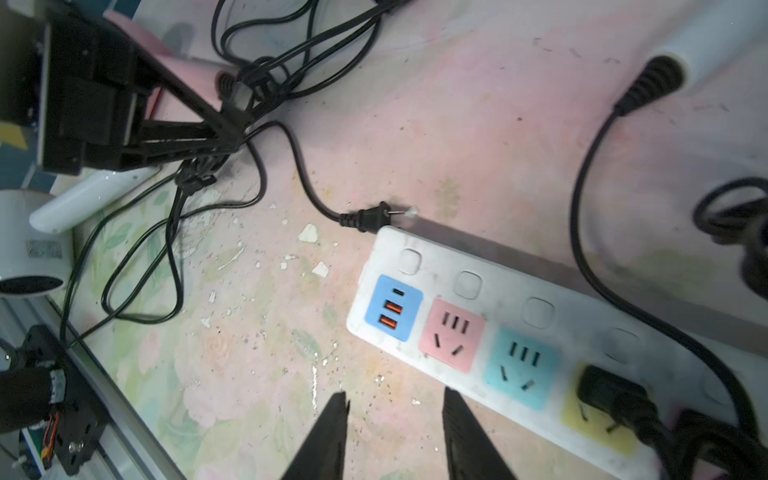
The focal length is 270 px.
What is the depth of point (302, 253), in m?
0.253
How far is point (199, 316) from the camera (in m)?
0.282
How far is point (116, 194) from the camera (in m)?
0.335
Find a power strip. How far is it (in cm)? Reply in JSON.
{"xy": [494, 331], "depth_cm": 16.4}
